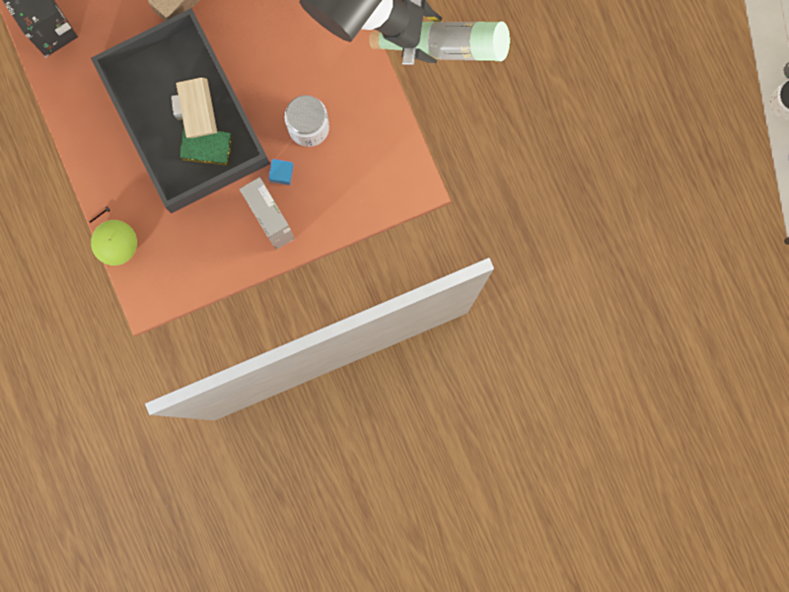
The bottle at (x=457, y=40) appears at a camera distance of 244 centimeters.
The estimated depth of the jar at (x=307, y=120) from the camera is 268 centimeters.
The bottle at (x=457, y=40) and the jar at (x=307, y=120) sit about 36 centimeters from each other.
